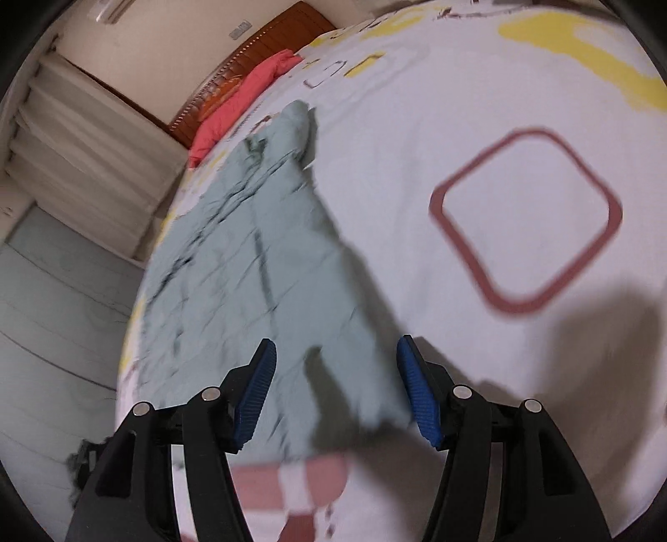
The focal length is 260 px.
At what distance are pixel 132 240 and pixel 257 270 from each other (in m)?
2.573

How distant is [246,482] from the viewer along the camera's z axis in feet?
0.393

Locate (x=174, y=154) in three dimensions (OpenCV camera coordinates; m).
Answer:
(-1.212, -0.943, 1.466)

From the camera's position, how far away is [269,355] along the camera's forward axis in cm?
10.8

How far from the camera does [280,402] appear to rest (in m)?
0.132

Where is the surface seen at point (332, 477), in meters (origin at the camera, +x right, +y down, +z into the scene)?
(-0.002, 0.093, 0.096)

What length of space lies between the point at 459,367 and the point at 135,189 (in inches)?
91.22

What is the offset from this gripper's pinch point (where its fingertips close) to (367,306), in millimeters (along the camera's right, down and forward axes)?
(14, -23, 2)

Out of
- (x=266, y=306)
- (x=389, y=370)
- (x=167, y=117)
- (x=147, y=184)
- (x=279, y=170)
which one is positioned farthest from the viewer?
(x=147, y=184)

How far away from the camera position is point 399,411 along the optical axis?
0.312 ft

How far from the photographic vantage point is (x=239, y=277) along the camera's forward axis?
0.215 metres

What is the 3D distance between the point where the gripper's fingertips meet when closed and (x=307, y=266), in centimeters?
6.2

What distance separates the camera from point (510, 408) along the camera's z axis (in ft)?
0.213

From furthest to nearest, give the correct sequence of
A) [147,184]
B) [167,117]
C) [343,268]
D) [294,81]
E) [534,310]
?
[147,184] > [167,117] > [294,81] > [343,268] > [534,310]

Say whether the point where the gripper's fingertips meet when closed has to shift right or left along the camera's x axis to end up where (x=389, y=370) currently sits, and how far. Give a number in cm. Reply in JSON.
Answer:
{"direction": "right", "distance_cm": 2.2}

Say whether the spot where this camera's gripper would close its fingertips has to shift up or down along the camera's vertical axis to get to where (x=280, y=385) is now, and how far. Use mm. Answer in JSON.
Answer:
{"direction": "down", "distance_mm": 24}

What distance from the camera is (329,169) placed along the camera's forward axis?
219 millimetres

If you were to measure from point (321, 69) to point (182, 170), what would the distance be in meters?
1.677

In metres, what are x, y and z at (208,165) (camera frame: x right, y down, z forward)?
(-0.514, -0.460, 0.857)

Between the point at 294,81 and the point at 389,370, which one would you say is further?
the point at 294,81

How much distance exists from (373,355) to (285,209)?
14.6cm

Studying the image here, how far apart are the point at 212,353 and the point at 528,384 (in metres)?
0.222

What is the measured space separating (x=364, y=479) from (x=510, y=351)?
0.267ft

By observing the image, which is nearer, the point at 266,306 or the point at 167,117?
the point at 266,306

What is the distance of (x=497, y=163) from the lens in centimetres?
11.3

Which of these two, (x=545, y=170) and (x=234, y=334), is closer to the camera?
(x=545, y=170)

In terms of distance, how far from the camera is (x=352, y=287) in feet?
0.455
